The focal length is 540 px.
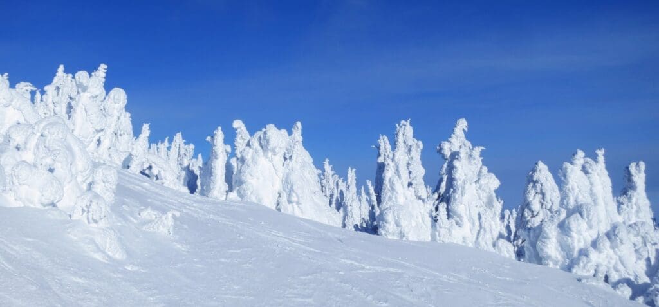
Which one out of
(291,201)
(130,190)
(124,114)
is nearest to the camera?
(130,190)

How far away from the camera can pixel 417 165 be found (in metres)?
51.4

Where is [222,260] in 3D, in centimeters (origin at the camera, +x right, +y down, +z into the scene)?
(-446, 448, 2236)

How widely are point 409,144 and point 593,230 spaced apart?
63.5 ft

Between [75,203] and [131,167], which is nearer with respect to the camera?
[75,203]

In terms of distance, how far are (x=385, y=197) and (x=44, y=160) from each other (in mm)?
29612

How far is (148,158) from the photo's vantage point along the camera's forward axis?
44.9 metres

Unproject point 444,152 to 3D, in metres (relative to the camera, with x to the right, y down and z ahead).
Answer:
(10.11, -0.11, 47.25)

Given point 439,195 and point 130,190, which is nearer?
point 130,190

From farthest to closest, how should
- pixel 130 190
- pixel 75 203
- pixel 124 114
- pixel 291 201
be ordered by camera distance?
1. pixel 124 114
2. pixel 291 201
3. pixel 130 190
4. pixel 75 203

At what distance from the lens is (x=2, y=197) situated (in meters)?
19.8

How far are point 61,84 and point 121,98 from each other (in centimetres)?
576

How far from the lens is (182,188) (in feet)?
135

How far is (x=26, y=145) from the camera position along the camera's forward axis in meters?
22.0

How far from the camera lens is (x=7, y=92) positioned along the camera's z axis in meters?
29.5

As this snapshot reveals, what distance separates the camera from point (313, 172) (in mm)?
45875

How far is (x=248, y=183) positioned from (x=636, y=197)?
1230 inches

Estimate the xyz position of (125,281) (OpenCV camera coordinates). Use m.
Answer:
(-6.69, 4.19, 17.58)

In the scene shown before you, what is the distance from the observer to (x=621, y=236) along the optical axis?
3353 cm

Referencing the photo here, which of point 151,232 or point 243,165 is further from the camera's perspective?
point 243,165

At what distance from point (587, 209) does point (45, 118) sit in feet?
109

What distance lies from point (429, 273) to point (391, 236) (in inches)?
483

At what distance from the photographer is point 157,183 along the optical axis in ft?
115
